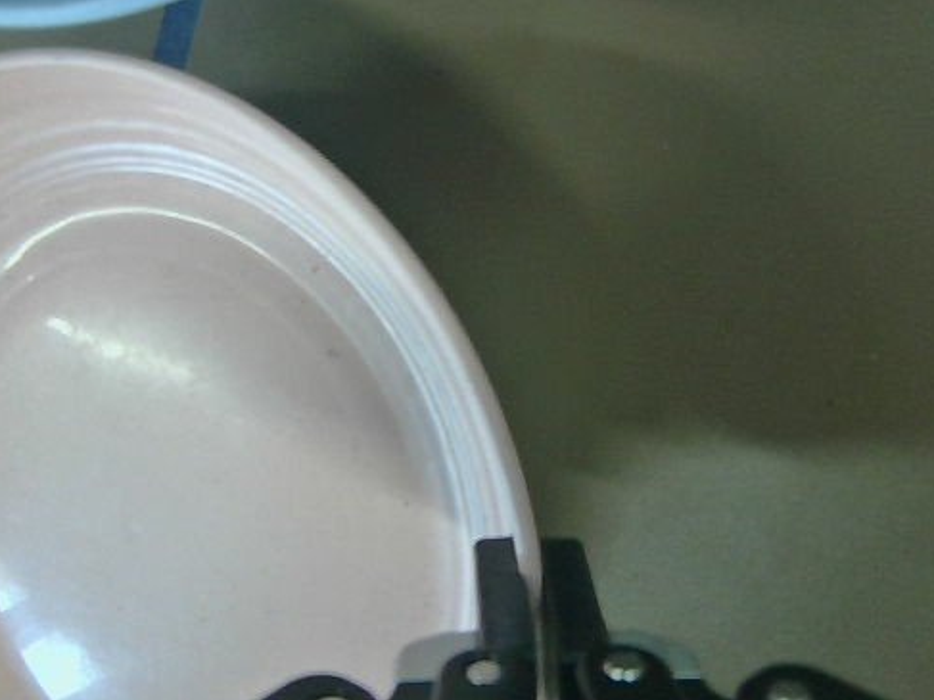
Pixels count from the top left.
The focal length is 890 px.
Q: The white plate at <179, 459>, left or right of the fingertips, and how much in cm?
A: left: 7.5 cm
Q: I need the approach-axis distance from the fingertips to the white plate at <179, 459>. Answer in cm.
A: approx. 3.9 cm
